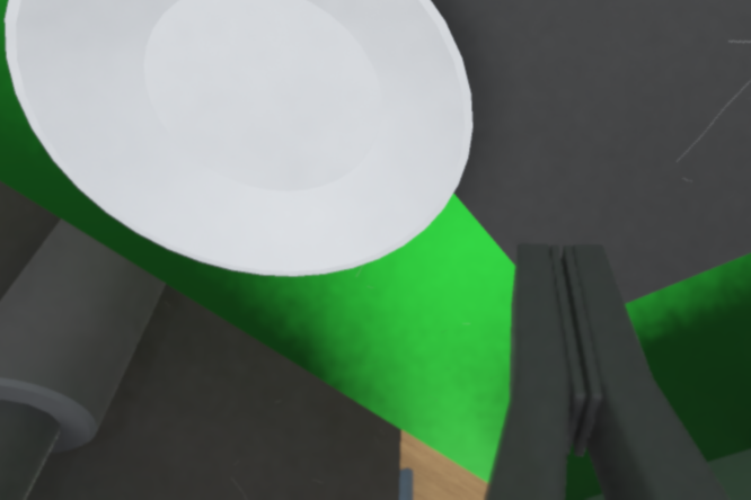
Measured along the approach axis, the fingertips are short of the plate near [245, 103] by 13 cm.
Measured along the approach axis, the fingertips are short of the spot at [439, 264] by 14 cm.
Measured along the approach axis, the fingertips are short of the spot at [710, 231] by 15 cm.
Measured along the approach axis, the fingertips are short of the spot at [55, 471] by 10 cm.
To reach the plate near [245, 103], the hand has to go left.
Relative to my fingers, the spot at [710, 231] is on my right.
